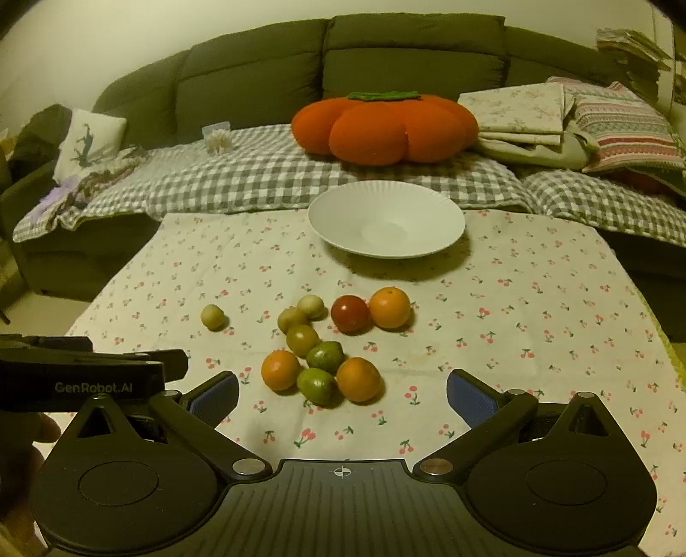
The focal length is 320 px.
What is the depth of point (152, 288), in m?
0.388
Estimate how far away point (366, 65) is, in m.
0.794
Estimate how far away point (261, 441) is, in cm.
22.2
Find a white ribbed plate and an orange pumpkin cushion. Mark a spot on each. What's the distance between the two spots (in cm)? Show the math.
White ribbed plate: at (384, 219), depth: about 46.1 cm
Orange pumpkin cushion: at (363, 128), depth: about 44.8 cm
Difference across the image: about 15.0 cm
Depth difference = 46.1 - 44.8 = 1.3 cm
Distance = sqrt(difference across the image^2 + depth difference^2) = sqrt(15.0^2 + 1.3^2) = 15.1 cm
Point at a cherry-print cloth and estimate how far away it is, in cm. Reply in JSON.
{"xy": [532, 304], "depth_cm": 31.2}
